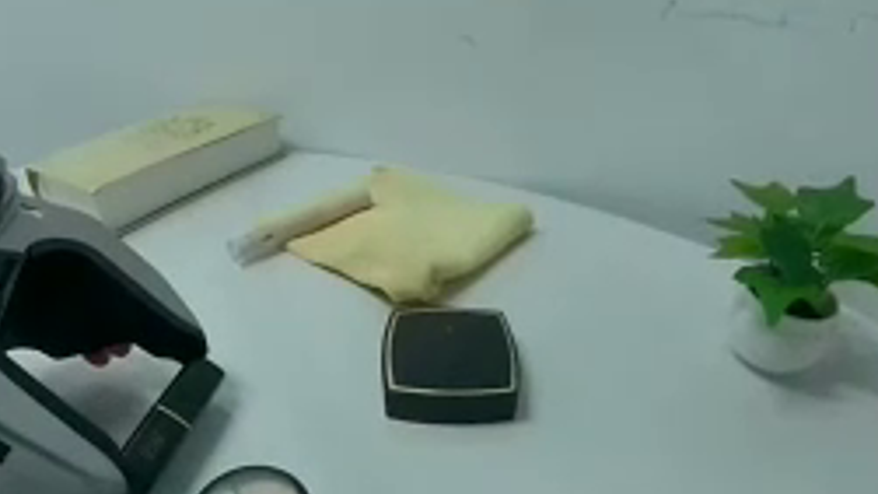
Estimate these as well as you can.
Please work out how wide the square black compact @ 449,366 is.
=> 6.7 centimeters
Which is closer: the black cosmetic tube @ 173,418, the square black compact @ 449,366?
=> the black cosmetic tube
